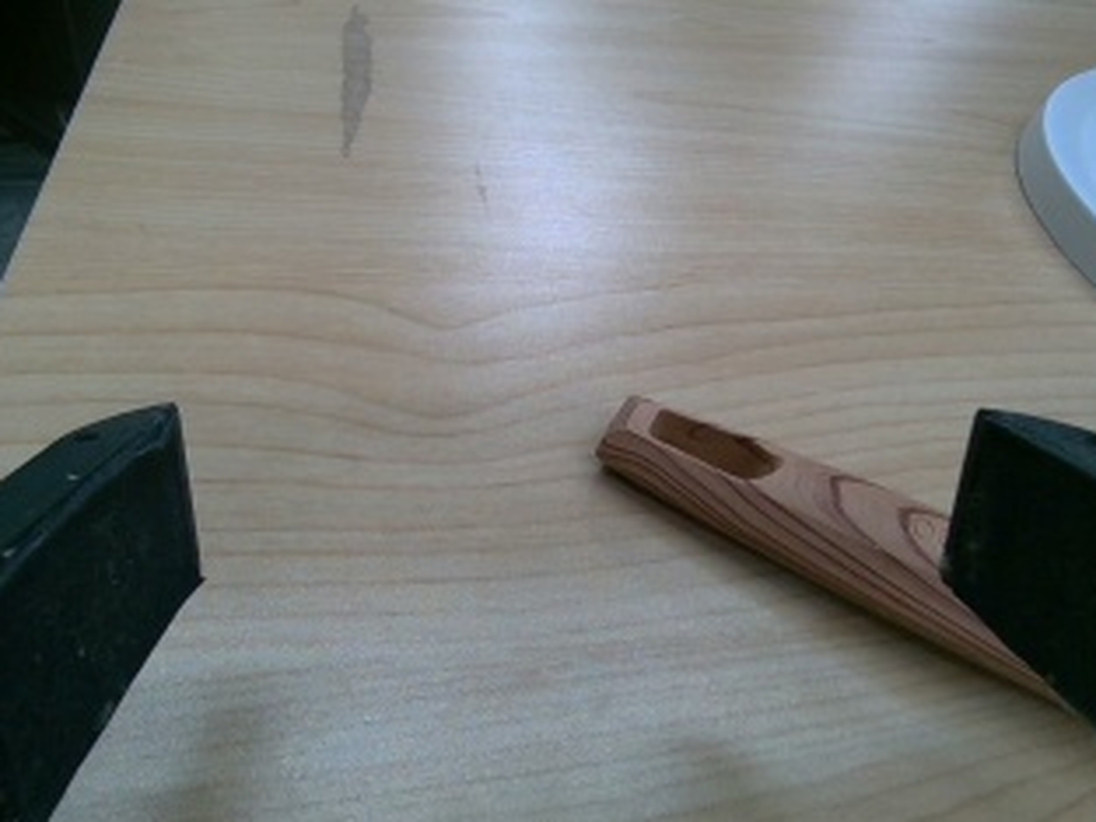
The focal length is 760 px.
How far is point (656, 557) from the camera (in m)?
0.13
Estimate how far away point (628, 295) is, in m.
0.18
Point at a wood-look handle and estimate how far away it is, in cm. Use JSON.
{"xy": [828, 522], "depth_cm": 12.7}
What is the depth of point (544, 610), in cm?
12.4
